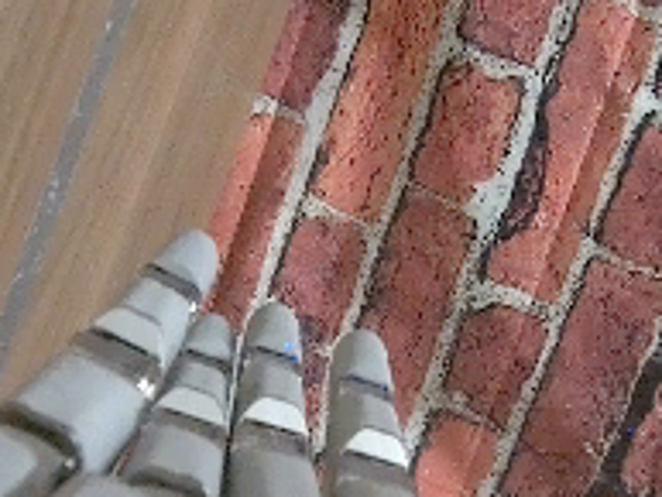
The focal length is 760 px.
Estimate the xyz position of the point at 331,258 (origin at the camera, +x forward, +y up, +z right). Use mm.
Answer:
(575, -10, 0)

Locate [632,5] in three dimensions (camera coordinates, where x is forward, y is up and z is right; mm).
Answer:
(528, 146, 202)

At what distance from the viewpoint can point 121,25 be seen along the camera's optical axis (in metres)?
0.302

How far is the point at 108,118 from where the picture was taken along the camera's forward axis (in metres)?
0.318

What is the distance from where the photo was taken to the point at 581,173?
1.728 ft

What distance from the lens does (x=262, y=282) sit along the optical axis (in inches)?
22.45

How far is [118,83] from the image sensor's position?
0.316 m

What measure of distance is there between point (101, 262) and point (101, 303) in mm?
27

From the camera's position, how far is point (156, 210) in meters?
0.418

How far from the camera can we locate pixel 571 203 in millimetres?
527

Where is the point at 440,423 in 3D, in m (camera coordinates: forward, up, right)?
(0.569, -0.126, 0.084)

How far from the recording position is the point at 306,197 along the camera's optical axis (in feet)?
1.874

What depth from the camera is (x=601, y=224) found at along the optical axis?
522 millimetres
